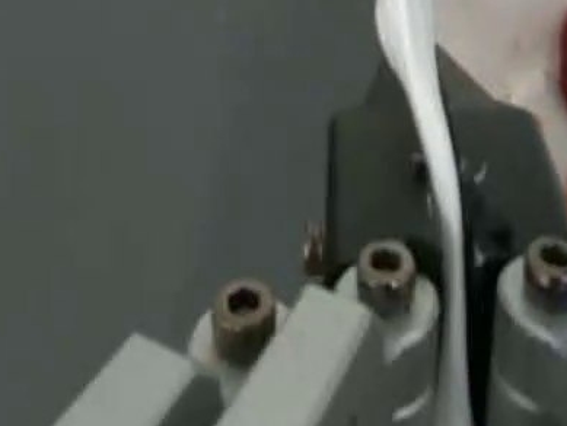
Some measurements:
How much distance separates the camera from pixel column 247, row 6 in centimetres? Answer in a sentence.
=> Relative to the camera, pixel column 247, row 6 sits at a depth of 21.7 cm.
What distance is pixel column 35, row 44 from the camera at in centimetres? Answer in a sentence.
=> From the viewpoint of this photo, pixel column 35, row 44 is 21.6 cm away.
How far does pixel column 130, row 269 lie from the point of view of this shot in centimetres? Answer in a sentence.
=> Pixel column 130, row 269 has a depth from the camera of 19.1 cm.
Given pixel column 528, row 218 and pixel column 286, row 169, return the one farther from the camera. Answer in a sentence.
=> Of pixel column 528, row 218 and pixel column 286, row 169, the more remote from the camera is pixel column 286, row 169.
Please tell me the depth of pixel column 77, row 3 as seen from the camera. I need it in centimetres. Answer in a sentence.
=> The distance from the camera to pixel column 77, row 3 comes out to 22.1 cm.
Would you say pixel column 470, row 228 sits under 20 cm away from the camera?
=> yes
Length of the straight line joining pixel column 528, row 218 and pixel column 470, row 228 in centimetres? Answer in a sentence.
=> The distance from pixel column 528, row 218 to pixel column 470, row 228 is 0.9 cm.
